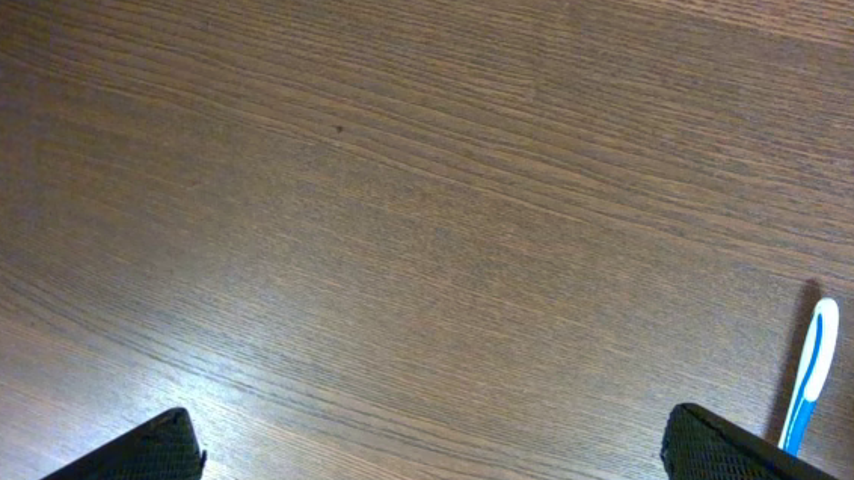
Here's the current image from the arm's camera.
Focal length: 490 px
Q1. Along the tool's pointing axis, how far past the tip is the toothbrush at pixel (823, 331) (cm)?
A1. 12.1 centimetres.

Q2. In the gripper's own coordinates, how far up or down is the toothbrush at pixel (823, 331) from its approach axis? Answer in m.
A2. Down 0.060 metres.

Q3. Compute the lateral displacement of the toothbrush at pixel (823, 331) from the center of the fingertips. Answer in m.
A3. Right 0.184 metres.

